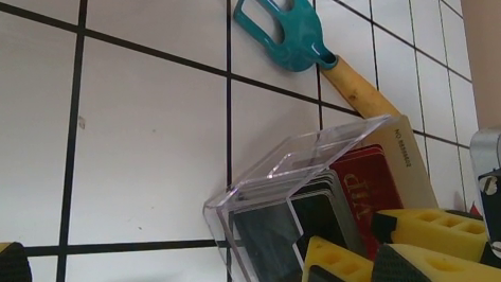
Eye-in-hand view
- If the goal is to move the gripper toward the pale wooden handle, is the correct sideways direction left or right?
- Right.
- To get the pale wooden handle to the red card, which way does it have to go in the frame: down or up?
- Down.
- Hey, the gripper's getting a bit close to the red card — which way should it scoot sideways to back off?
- Left.
